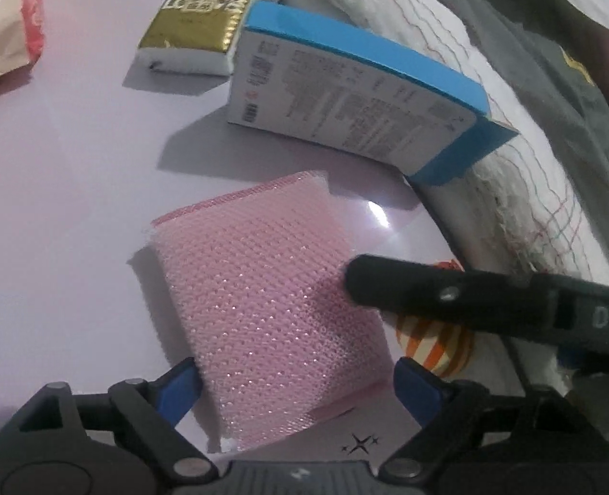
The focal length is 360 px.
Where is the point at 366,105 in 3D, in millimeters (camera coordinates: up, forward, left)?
(63, 149, -27)

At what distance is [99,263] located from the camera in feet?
0.487

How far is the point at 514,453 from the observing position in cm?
5.5

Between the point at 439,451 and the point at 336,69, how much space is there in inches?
5.22

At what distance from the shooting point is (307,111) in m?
0.159

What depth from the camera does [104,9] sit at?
183 millimetres

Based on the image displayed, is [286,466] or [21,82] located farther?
[21,82]

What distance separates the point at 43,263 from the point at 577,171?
0.340 meters

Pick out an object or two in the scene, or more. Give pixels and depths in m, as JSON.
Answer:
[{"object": "desk", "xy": [56, 202], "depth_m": 0.150}, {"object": "gold packet", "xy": [200, 15], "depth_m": 0.160}, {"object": "rolled white towel", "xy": [511, 154], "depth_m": 0.177}, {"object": "blue box", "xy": [358, 92], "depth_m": 0.142}]

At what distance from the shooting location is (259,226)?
141 mm

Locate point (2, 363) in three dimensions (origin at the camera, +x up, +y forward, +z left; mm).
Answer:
(-52, 121, 148)

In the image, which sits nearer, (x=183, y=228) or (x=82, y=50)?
(x=183, y=228)

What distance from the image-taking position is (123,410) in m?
0.073

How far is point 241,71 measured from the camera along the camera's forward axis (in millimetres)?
135

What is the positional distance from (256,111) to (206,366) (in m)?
0.116

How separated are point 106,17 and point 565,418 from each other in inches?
12.19

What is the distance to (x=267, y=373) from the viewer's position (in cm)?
12.7

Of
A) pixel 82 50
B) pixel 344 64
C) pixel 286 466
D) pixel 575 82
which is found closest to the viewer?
pixel 286 466
